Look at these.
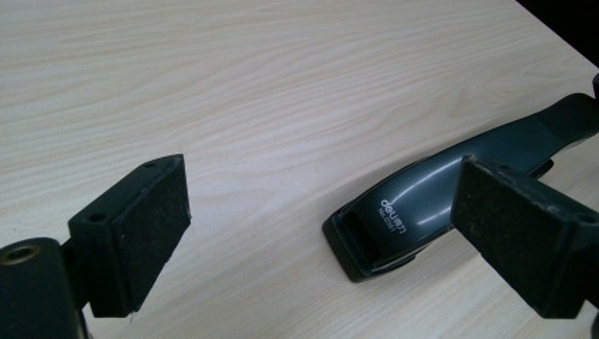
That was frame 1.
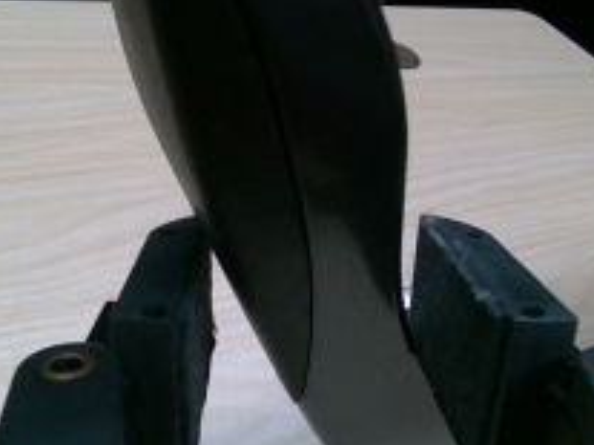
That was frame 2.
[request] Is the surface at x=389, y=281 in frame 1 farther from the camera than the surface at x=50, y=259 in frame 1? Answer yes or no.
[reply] Yes.
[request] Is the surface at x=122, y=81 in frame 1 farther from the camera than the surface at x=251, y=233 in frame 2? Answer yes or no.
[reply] Yes.
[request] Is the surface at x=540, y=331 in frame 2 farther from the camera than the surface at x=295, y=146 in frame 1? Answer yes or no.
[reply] No.
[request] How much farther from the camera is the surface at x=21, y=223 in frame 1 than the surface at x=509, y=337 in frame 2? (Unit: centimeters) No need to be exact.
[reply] 9 centimetres.
